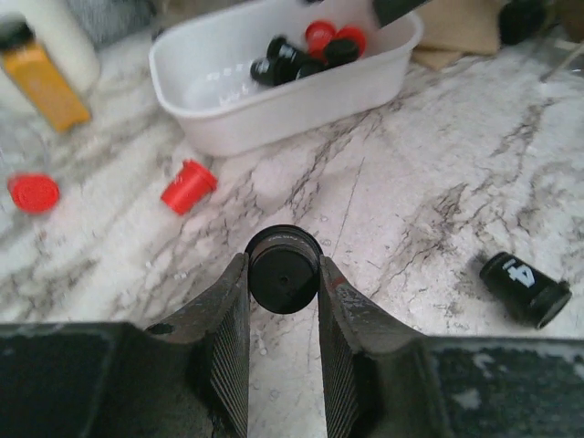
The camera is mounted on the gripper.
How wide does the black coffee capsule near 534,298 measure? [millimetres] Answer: 31 mm
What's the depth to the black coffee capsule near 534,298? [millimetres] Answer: 201 mm
